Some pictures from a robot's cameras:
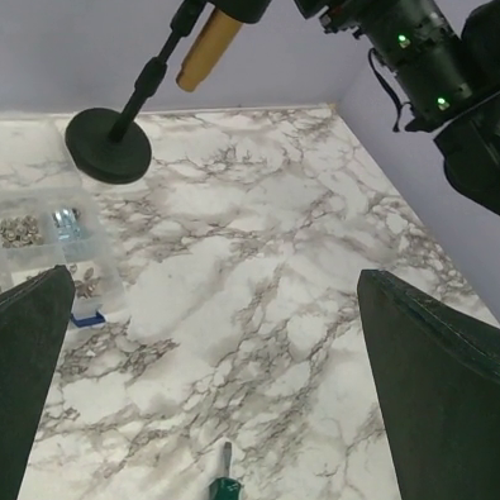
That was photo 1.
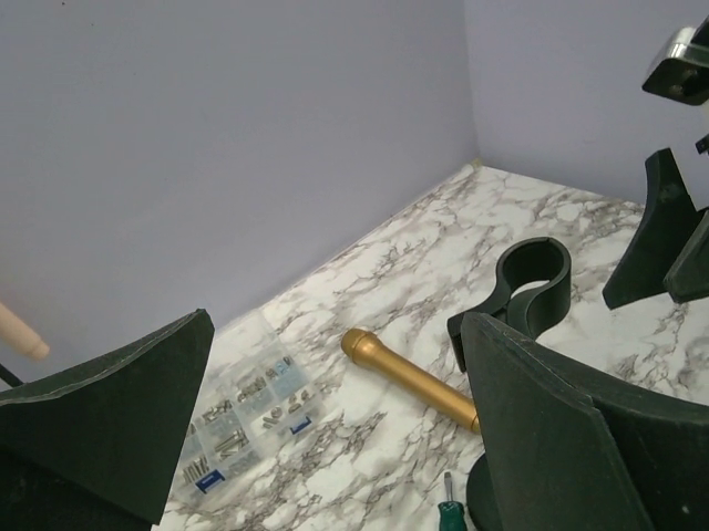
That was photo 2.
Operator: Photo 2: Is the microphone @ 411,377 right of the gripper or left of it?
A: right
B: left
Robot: A
